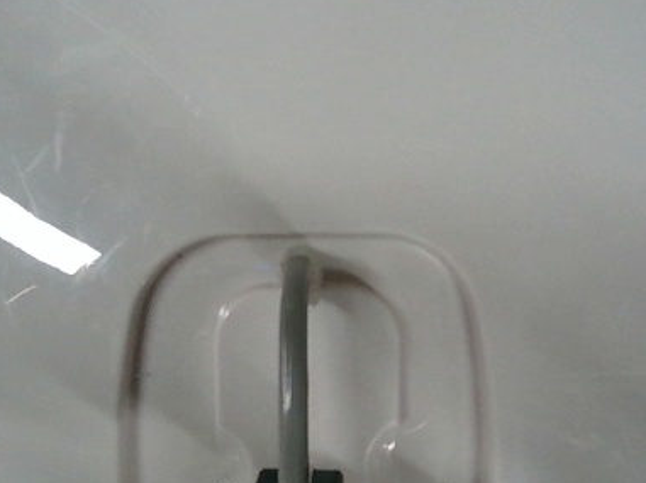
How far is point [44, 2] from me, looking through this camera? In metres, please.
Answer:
0.158
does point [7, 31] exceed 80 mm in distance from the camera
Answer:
yep
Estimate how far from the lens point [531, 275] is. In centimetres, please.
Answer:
16.4
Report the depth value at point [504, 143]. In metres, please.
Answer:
0.163
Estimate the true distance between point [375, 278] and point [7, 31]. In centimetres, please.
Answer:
10.5
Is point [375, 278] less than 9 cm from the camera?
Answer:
nope
